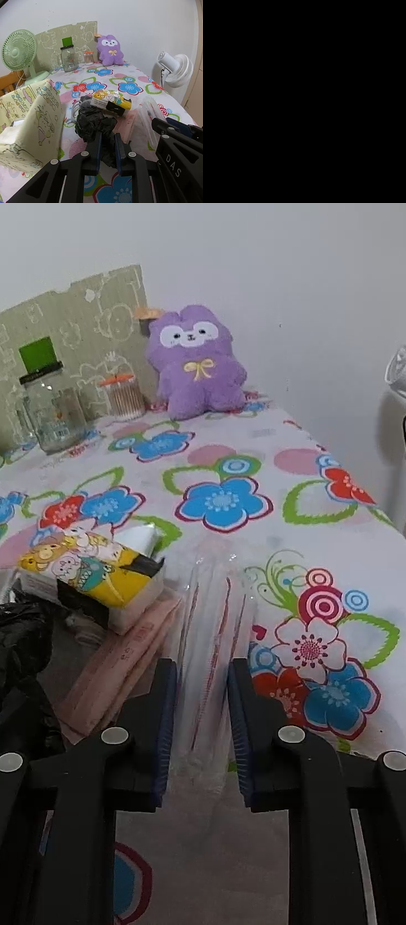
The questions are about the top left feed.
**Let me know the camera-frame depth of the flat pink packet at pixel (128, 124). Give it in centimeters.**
17.4

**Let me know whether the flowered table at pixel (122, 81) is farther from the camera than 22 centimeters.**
Yes

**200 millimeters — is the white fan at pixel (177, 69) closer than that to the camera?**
No

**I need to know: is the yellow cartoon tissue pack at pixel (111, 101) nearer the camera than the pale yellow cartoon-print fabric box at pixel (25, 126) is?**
No

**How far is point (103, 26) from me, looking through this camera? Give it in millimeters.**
493

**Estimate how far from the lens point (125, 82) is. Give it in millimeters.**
339

